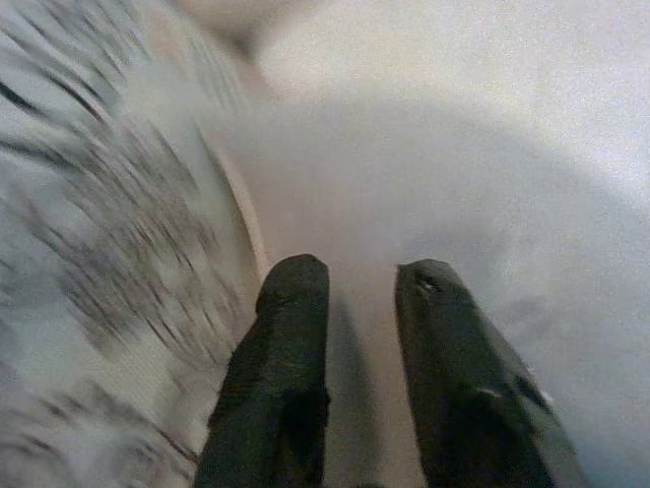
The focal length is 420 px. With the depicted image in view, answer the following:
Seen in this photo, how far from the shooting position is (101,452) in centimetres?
10.3

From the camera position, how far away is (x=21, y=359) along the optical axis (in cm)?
10.5

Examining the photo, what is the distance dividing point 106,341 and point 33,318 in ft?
0.064

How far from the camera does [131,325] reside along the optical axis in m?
0.130

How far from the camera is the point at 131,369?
0.122 metres

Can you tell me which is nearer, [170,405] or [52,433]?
[52,433]

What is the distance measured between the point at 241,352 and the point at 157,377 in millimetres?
73

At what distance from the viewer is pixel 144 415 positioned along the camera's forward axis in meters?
0.116

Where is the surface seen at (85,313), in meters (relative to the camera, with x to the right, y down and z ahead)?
(-0.072, 0.021, 0.123)

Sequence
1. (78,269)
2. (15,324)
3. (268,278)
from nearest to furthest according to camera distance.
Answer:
(268,278)
(15,324)
(78,269)

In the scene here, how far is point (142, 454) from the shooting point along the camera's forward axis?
109mm

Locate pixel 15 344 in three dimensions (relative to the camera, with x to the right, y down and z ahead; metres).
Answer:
(-0.080, 0.026, 0.106)

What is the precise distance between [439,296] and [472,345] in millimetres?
13

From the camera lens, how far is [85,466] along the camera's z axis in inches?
3.88

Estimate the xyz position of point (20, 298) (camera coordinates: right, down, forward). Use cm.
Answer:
(-8.4, 1.5, 11.4)

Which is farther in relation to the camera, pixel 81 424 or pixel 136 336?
pixel 136 336

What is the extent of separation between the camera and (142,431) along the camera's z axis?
113 millimetres

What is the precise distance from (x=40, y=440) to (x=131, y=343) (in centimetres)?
3.5

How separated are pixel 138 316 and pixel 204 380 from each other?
0.098 feet

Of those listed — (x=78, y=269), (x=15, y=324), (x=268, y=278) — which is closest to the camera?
(x=268, y=278)

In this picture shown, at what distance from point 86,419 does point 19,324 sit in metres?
0.031

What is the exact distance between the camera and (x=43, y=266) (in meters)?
0.123

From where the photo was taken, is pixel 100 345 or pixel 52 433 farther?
pixel 100 345
